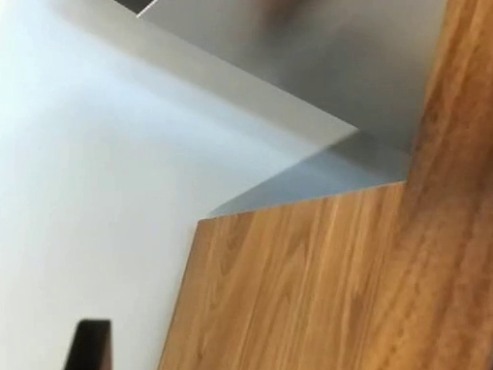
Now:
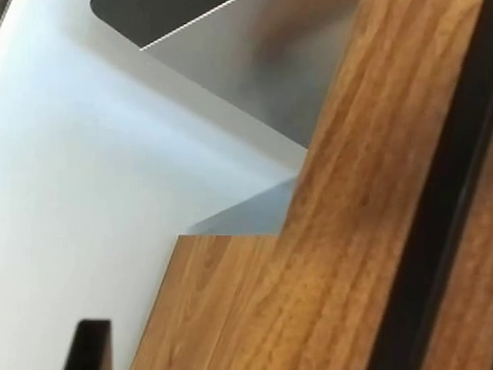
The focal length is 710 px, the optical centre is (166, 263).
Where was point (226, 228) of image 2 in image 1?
[248, 207]
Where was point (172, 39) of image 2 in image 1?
out of view
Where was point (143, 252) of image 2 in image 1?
[162, 242]
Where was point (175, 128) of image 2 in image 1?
[185, 107]
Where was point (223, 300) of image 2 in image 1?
[251, 280]
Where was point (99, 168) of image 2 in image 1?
[106, 155]
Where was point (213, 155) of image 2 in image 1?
[229, 133]
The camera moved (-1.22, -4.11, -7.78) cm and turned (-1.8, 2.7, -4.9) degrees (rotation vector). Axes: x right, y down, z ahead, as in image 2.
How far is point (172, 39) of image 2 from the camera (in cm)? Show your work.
Same point in image 1: out of view, so can't triangulate
Depth by eye ≈ 76.0 cm
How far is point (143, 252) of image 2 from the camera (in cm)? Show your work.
Same point in image 1: (162, 242)
Lens distortion: small
Corrected for the turn = (162, 242) rotated by (1.8, -2.7, 4.9) degrees = (131, 218)
Disparity in y = 218 - 252 = -34 px
Pixels from centre = 218 - 263 = -45 px
Depth = (focal length · move down - pixels from centre · move ahead) / disparity = (710 · (-4.11) - (-45) · (-7.78)) / (-34) = (-2918.1 - 350.1) / (-34) = -3268.2 / (-34) = 96.1 cm
